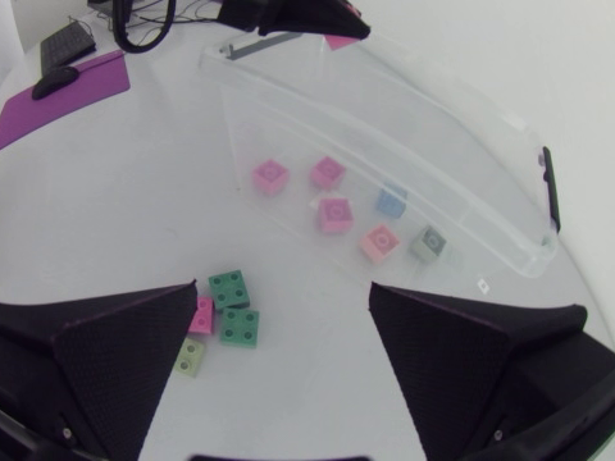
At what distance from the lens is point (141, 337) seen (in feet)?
0.201

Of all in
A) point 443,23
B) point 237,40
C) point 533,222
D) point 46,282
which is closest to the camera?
point 533,222

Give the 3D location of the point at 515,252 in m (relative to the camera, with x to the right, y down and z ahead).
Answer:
(0.115, 0.014, 0.130)

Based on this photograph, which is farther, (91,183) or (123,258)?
(91,183)

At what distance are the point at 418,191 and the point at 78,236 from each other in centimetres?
34.3

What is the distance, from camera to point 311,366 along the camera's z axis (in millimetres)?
243

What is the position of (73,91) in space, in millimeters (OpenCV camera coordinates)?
(-471, -279, 398)

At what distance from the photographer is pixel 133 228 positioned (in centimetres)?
28.2

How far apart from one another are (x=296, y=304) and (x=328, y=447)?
0.468 ft

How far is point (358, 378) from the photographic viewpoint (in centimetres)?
24.3

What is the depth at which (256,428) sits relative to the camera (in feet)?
0.672

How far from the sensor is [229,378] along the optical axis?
0.225 metres

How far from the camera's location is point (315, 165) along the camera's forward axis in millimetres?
208

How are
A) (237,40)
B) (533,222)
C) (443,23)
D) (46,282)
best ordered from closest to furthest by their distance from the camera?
(533,222) < (237,40) < (46,282) < (443,23)

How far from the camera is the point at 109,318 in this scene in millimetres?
48

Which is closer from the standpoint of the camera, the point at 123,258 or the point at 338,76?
the point at 123,258

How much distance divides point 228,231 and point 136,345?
0.249 m

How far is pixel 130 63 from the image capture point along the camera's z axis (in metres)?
0.473

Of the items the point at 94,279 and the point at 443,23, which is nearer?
the point at 94,279

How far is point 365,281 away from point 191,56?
0.557 m

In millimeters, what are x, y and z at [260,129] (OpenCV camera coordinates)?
(-36, -79, 218)

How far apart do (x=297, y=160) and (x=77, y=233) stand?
27.0 centimetres
